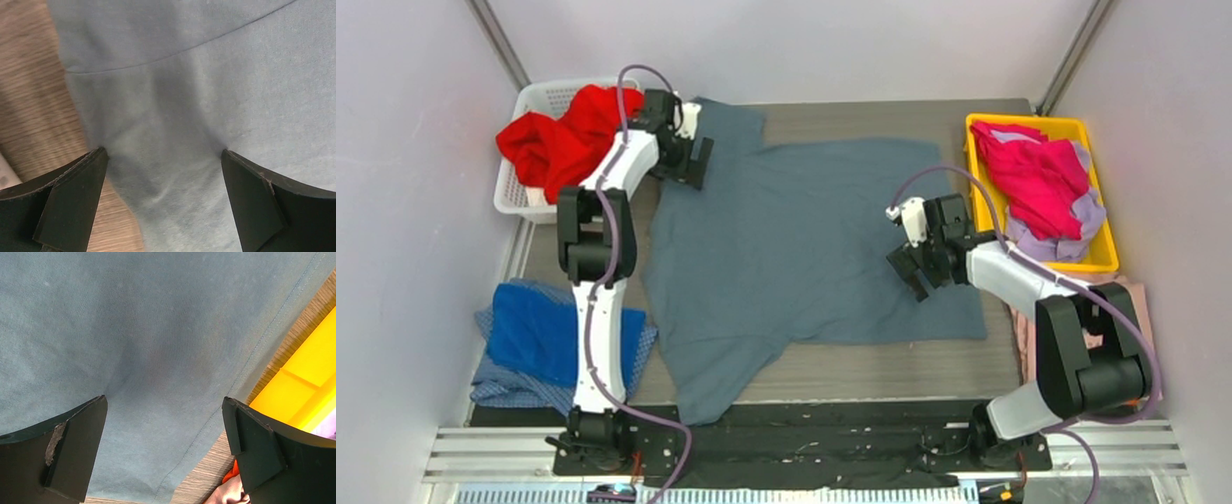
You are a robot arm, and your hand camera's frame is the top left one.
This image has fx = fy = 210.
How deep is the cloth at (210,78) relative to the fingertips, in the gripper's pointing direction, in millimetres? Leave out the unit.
30
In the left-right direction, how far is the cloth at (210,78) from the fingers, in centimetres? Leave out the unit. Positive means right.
3.1
